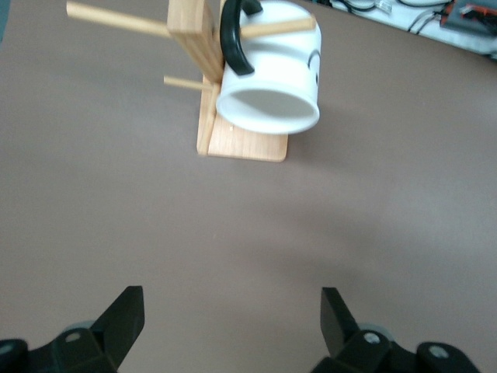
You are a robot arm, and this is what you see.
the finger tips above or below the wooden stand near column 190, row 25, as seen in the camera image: Below.
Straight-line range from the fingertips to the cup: 0.188 metres.
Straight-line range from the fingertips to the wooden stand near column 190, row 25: 0.183 metres.
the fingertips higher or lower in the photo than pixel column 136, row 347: Higher.
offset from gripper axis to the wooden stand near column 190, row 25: 0.031 metres left; 0.171 metres up.
